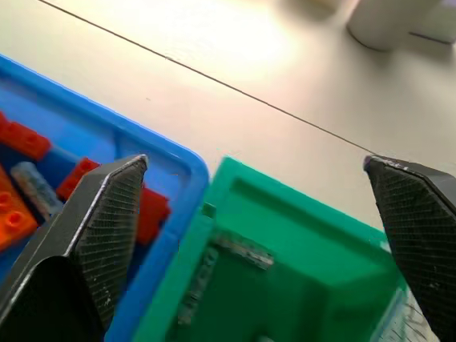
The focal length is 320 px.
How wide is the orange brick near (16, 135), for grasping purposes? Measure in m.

roughly 0.015m

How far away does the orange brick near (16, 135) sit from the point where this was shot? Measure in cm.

roughly 20.6cm

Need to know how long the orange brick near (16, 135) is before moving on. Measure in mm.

roughly 33mm

